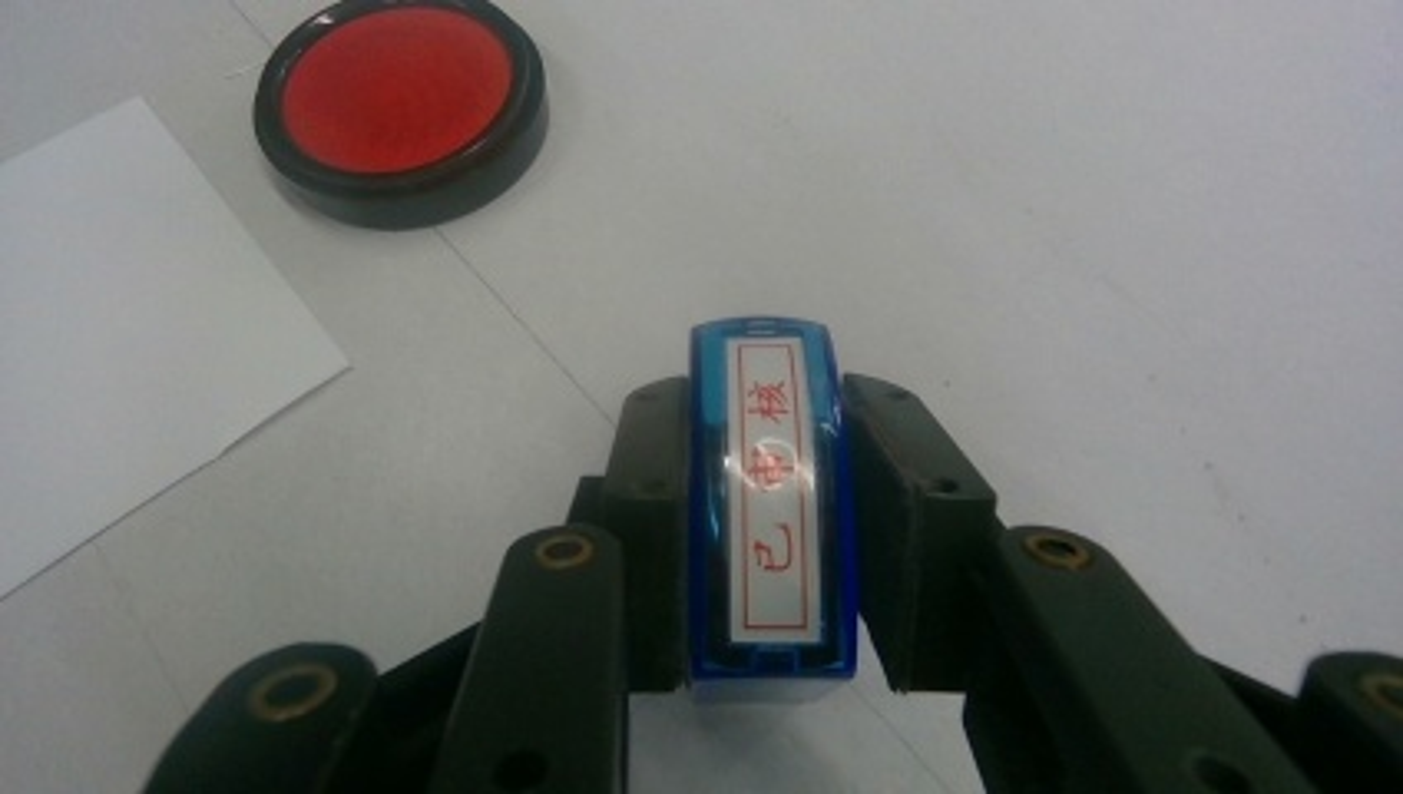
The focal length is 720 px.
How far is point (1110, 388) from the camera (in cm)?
15.5
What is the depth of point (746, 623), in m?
0.085
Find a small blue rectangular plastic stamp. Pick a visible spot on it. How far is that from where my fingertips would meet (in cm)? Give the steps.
Where the fingertips would meet: at (756, 451), depth ≈ 11.2 cm
Small blue rectangular plastic stamp: at (772, 613), depth ≈ 8.5 cm
Forward = object depth - fingertip depth = 8.5 - 11.2 = -2.7 cm
Right of the fingertips ≈ 0.0 cm
Down from the fingertips ≈ 1.7 cm
Distance = sqrt(forward^2 + right^2 + down^2) = sqrt((-2.7)^2 + 0.0^2 + 1.7^2) = 3.2 cm
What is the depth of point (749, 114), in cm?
18.6
